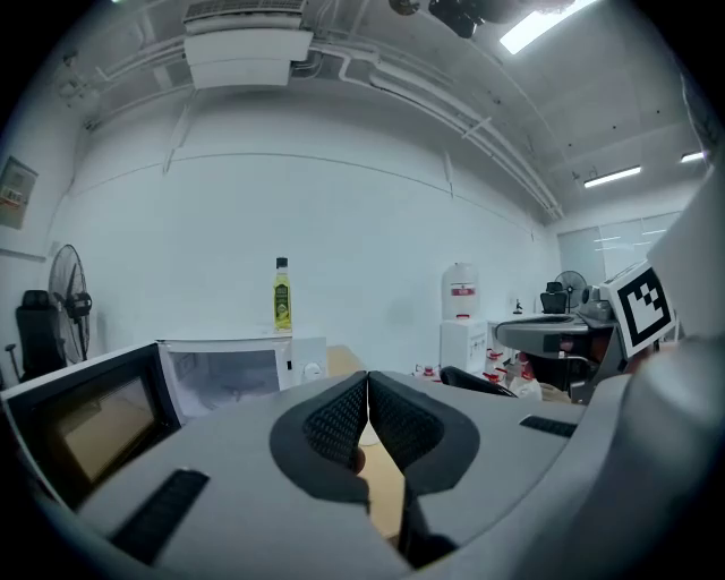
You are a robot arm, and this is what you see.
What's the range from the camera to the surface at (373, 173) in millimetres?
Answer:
1250 mm
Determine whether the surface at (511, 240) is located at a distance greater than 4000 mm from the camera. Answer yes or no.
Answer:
no
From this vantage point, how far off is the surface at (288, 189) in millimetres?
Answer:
1009 mm
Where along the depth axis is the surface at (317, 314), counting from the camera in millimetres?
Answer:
1065 mm
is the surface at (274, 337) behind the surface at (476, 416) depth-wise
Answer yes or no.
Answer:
yes
